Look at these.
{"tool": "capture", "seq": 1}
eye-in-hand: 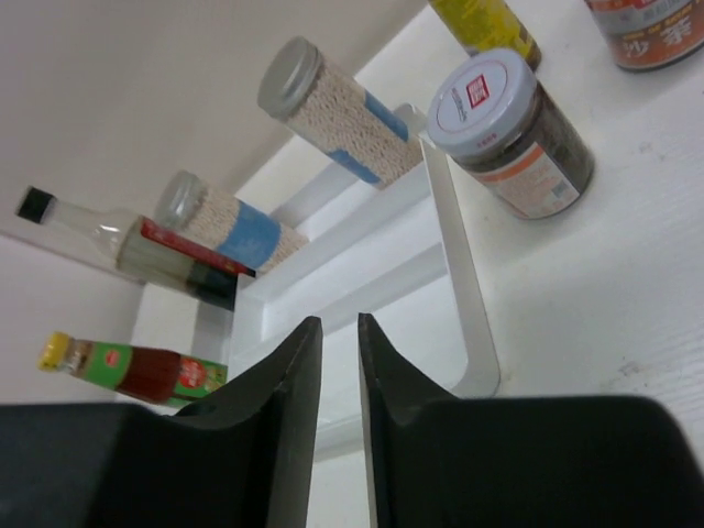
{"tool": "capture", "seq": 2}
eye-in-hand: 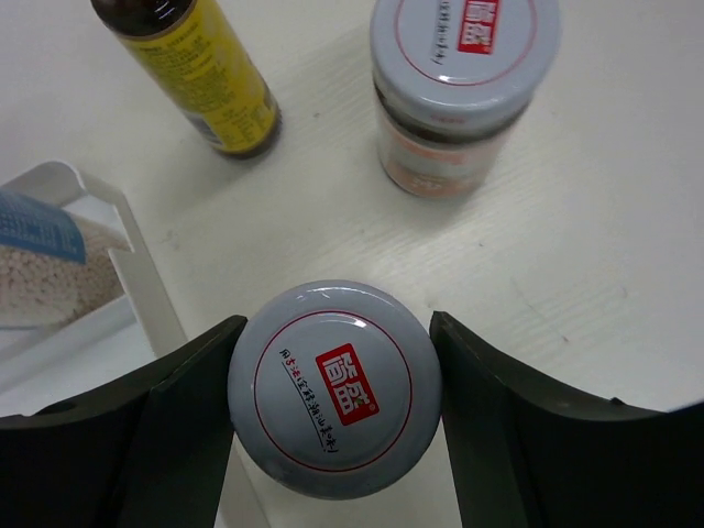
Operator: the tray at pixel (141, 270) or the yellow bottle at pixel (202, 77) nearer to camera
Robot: yellow bottle
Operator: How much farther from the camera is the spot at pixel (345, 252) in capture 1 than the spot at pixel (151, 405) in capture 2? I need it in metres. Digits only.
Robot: 0.349
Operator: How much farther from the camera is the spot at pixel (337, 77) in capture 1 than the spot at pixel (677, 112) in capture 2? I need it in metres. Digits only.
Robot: 0.082
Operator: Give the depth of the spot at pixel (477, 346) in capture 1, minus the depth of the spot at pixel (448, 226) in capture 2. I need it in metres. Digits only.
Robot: 0.034
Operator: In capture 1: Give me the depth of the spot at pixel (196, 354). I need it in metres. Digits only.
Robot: 0.512
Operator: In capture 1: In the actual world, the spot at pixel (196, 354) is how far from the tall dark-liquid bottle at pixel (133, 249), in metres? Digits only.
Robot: 0.148
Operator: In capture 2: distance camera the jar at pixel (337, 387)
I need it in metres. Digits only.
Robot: 0.109
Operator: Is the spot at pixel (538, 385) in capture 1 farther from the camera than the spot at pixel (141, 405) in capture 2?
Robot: Yes.
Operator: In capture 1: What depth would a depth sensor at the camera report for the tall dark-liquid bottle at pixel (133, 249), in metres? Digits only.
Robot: 0.436
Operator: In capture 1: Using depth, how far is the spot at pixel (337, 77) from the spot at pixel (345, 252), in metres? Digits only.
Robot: 0.170
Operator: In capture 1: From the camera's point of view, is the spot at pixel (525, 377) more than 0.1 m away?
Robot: Yes.
